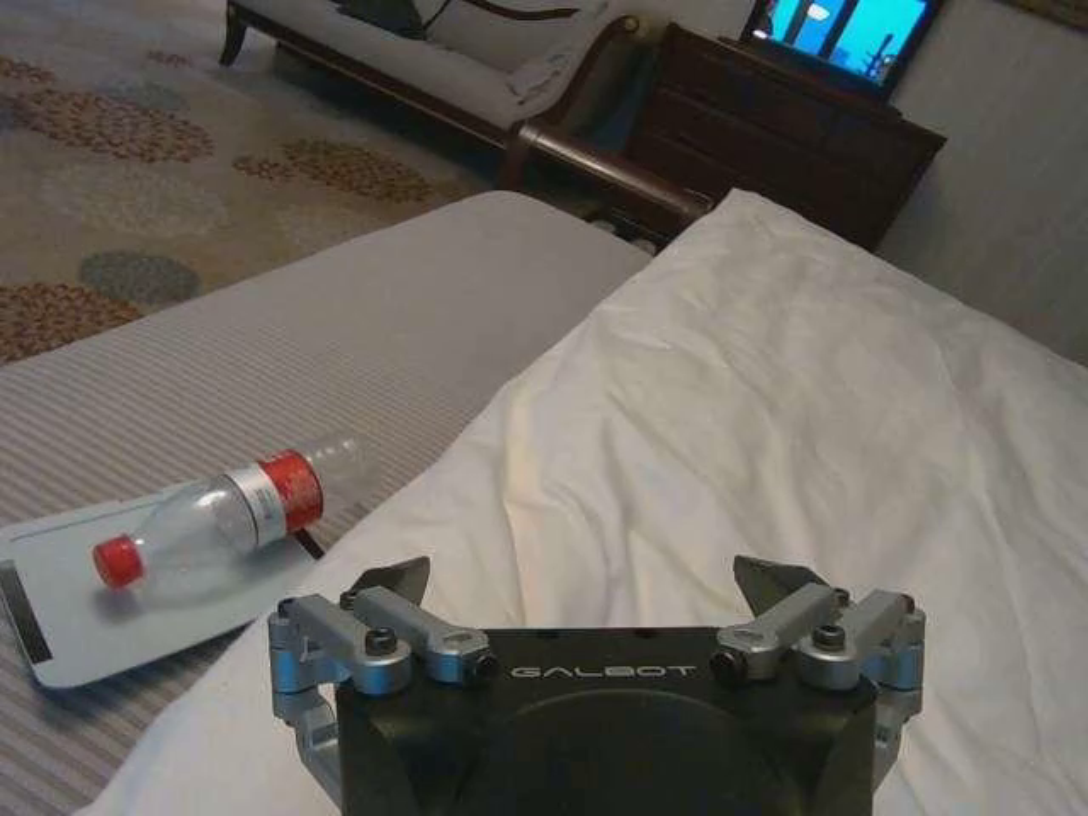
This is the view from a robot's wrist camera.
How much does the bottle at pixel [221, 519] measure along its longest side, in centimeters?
It's about 20.7cm long.
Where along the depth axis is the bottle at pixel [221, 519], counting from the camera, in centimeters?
47.1cm, roughly.
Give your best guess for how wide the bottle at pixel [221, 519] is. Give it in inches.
2.4in
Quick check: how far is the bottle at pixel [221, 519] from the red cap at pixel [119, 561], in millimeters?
67mm or so.
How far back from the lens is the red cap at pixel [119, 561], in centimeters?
Roughly 42.5cm.
